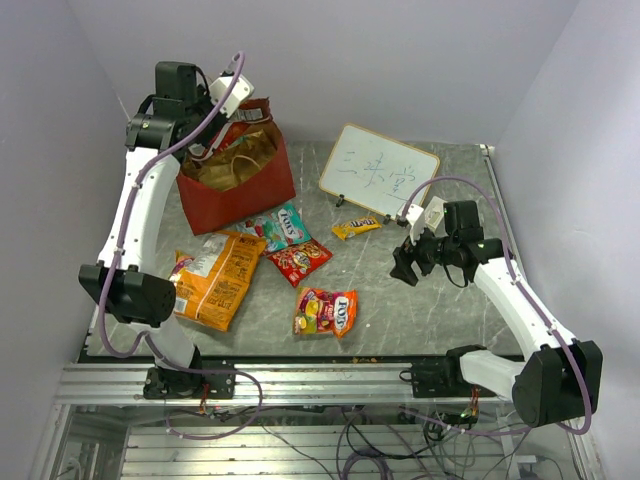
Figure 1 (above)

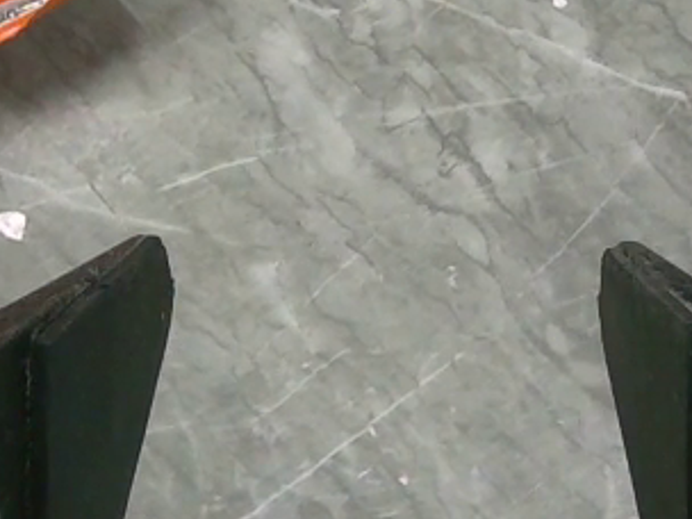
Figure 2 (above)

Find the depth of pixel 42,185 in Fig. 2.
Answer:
28.5 centimeters
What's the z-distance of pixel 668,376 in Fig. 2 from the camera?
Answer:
11.3 centimeters
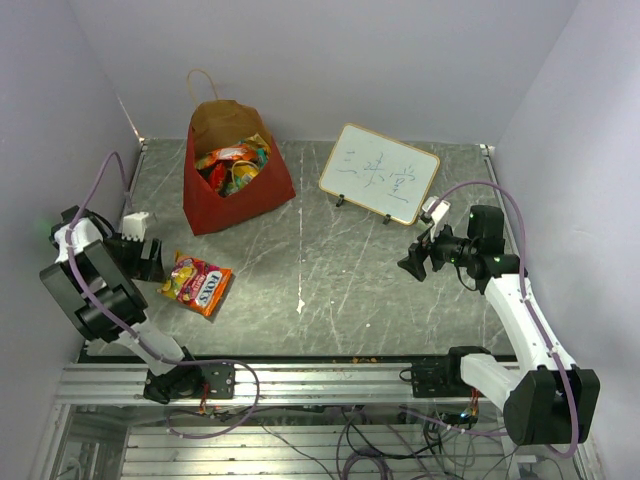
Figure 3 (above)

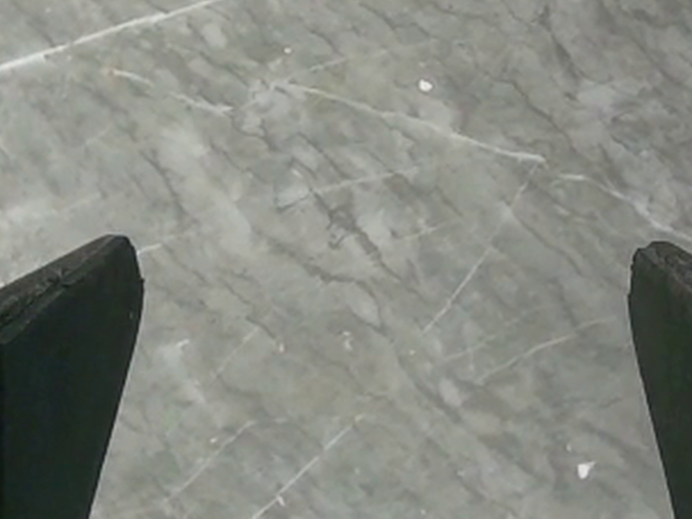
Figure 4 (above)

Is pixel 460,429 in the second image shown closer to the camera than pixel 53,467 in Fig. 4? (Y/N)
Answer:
N
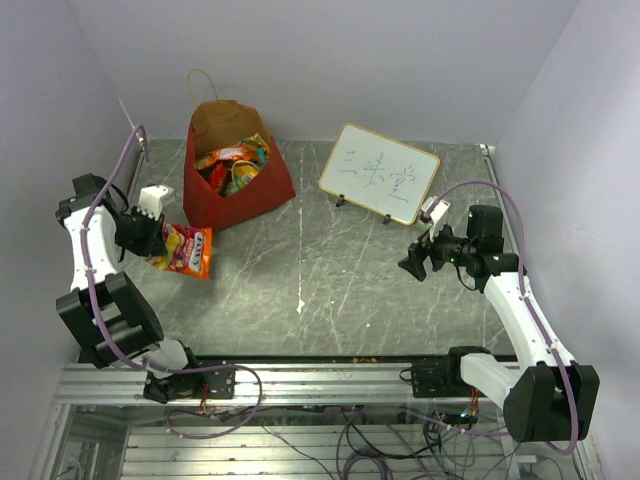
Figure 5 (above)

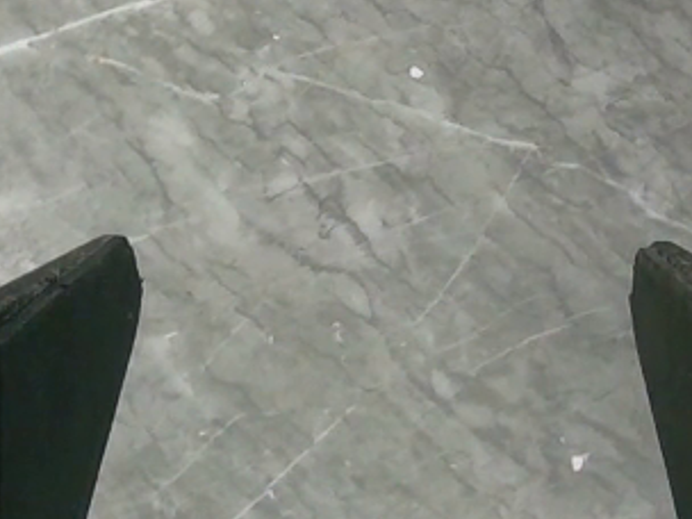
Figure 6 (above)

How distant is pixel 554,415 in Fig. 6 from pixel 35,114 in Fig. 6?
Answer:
19.5 centimeters
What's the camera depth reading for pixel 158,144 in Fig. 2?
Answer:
27.7 centimeters
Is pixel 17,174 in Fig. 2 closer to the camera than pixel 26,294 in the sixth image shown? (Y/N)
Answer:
N
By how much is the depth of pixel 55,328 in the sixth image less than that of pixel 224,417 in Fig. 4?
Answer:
18.0 centimeters
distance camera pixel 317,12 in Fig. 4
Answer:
30.0 centimeters
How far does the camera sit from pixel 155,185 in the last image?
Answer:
29.7 centimeters
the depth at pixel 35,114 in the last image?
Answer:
30.0 centimeters
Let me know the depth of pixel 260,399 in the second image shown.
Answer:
28.6 centimeters
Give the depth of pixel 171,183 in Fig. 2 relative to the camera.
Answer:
27.9 centimeters
